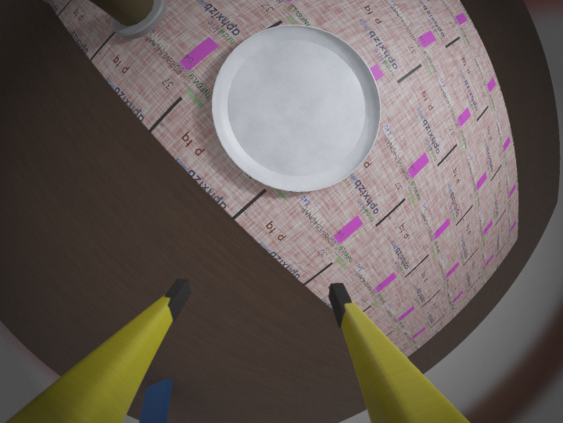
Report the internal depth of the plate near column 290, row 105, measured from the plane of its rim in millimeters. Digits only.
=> 16
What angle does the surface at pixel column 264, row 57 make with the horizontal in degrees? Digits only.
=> 0
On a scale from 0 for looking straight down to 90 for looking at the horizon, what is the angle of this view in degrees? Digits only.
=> 22
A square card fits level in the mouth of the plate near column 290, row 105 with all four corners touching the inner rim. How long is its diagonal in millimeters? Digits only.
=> 241
